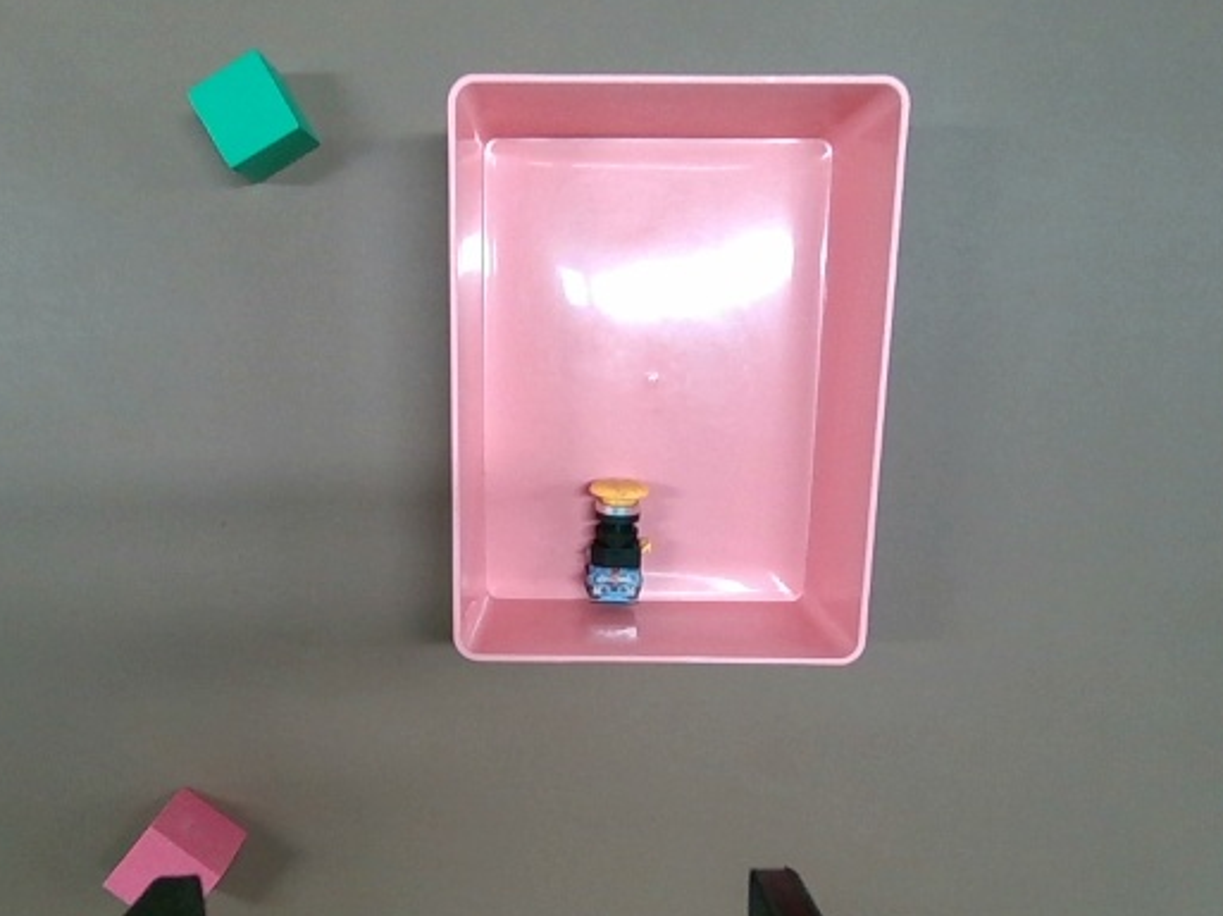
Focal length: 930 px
The camera depth at the pink bin located at (673, 244) is 583 mm.
When the green cube located at (261, 132) and the pink cube located at (191, 840) are compared by camera distance, the farther is the pink cube.
The width of the green cube located at (261, 132) is 53 mm.
